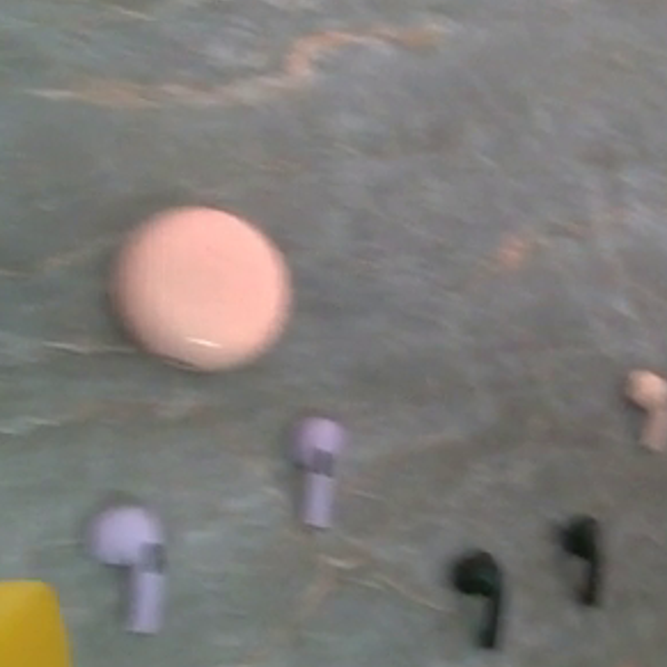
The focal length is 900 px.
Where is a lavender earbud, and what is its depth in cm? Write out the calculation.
Pixel: (322, 438)
Edges: (319, 418), (319, 528)
Span in the image = 528 − 418 = 110 px
Real span ≈ 3.3 cm
Distance from the camera = focal length × real span ÷ span in the image = 900 × 3.3 ÷ 110 = 27.0 cm
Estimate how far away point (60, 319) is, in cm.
25.1
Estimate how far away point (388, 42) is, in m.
0.37
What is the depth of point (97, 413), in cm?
24.9
